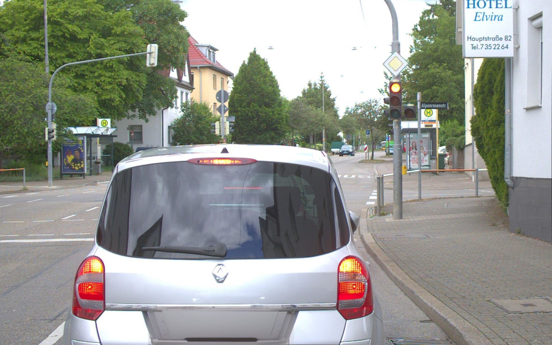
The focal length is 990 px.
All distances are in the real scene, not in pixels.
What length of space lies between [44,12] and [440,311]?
57.1 meters

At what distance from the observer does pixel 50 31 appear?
6136cm

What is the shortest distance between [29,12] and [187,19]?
11153mm

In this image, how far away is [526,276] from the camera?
11.3 m

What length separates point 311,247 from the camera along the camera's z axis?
16.0 ft

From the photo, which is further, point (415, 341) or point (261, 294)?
point (415, 341)

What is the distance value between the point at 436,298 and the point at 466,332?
5.82 ft

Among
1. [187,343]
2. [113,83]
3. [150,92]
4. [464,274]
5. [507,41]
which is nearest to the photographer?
[187,343]

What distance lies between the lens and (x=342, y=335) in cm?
477

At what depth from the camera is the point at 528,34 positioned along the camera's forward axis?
52.7ft

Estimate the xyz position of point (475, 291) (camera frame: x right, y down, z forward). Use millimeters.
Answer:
(2092, 1265, 10246)

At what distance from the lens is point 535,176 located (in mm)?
15673

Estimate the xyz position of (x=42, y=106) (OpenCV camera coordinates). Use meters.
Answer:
(-11.53, -3.08, 48.96)

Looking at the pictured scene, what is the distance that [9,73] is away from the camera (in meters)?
52.0

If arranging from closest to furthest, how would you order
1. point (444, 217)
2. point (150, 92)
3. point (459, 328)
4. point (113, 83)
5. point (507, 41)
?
point (459, 328)
point (507, 41)
point (444, 217)
point (113, 83)
point (150, 92)

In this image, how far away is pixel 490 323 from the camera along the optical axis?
27.5ft

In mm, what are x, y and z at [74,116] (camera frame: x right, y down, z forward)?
(-10112, -2647, 49890)

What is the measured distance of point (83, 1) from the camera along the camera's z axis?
64060mm

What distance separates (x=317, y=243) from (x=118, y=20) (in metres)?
61.0

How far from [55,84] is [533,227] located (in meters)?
40.8

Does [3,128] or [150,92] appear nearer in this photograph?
[3,128]

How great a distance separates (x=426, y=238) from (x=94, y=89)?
158ft

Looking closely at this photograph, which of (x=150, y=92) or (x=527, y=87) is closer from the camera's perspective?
(x=527, y=87)
